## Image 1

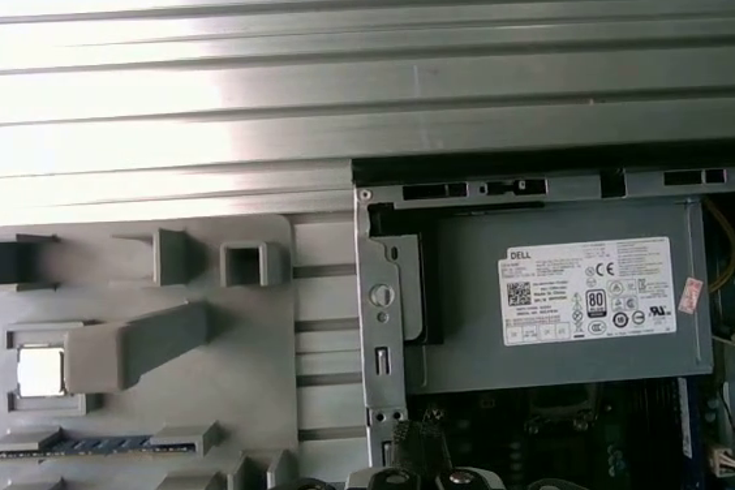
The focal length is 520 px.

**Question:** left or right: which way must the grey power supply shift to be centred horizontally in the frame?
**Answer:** left

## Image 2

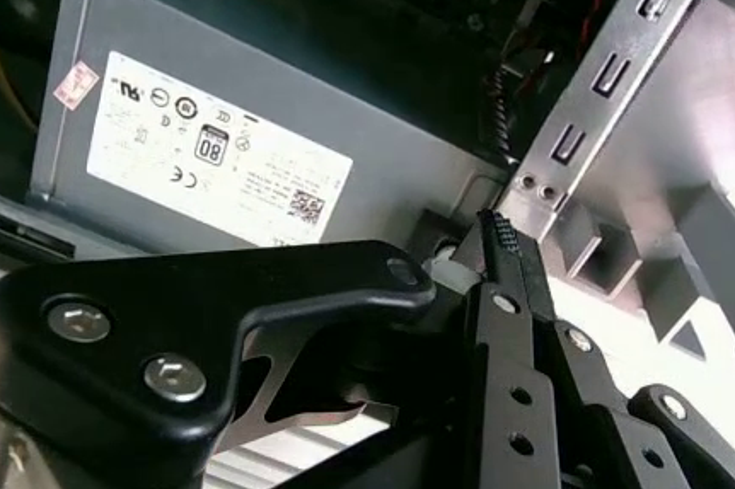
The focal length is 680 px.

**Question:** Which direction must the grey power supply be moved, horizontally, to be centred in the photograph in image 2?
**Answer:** right

